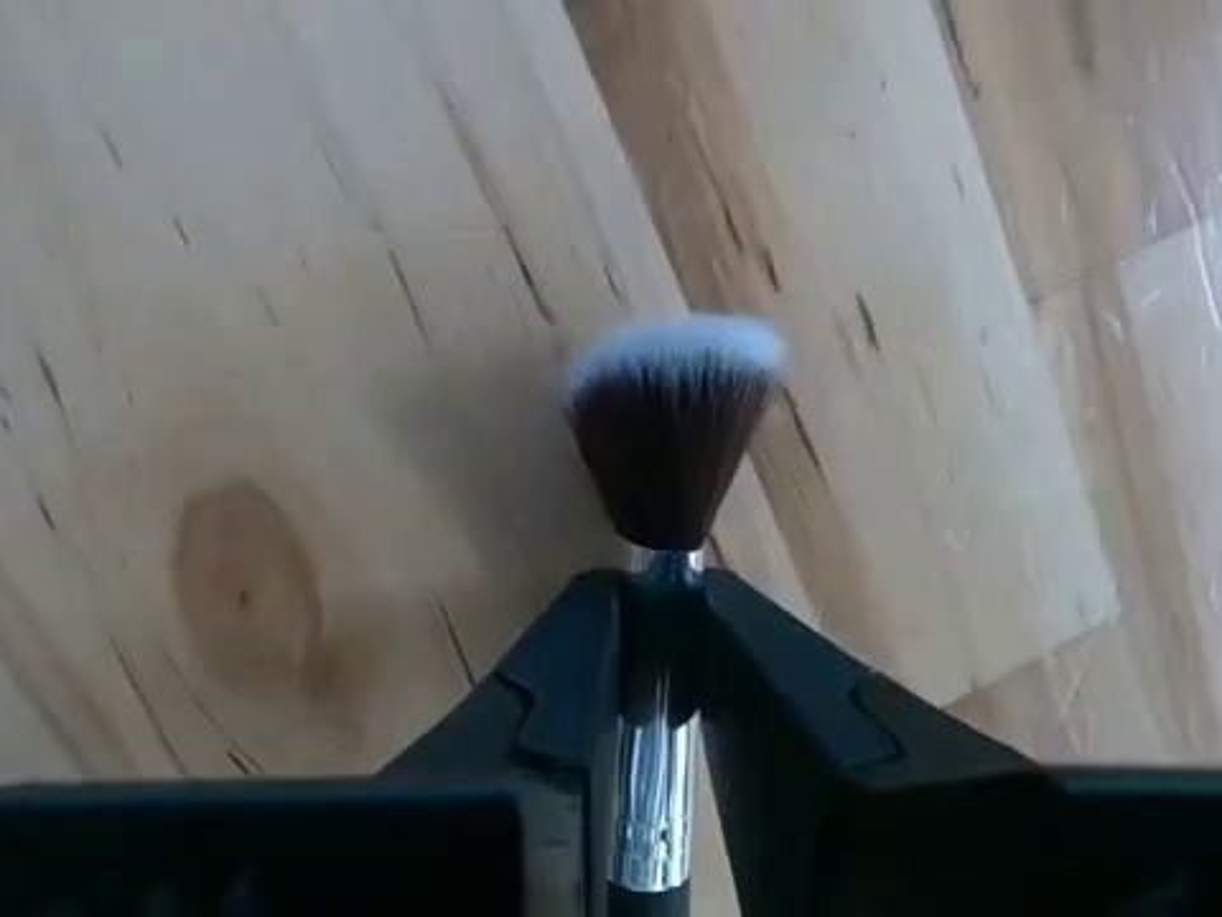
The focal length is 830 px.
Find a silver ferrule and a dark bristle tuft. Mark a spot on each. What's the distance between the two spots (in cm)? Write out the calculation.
Silver ferrule: pixel (658, 742), depth ≈ 8.9 cm
Dark bristle tuft: pixel (675, 383), depth ≈ 8.2 cm
Gap across the image ≈ 3.8 cm
Depth gap = 8.9 - 8.2 = 0.7 cm
Straight-line distance = √(gap across the image² + depth gap²) = √(3.8² + 0.7²) = 3.9 cm
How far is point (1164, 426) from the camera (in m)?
0.10
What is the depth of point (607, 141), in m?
0.08
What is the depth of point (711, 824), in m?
0.10
